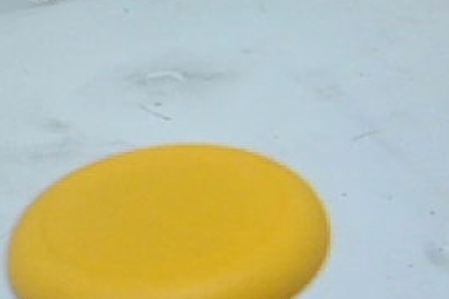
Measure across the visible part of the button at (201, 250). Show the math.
Physical size ≈ 4.0 cm
Edge pixels: (9, 250), (326, 250)
Size in pixels = 326 − 9 = 317 px
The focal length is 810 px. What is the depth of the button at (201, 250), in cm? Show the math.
Depth = focal length × physical size ÷ size in pixels = 810 × 4.0 ÷ 317 = 10.2 cm
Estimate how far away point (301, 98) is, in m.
0.254
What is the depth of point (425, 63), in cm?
27.5
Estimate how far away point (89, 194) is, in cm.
10.9
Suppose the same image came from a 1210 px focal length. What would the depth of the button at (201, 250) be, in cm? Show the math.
Depth = focal length × physical size ÷ size in pixels = 1210 × 4.0 ÷ 317 = 15.3 cm
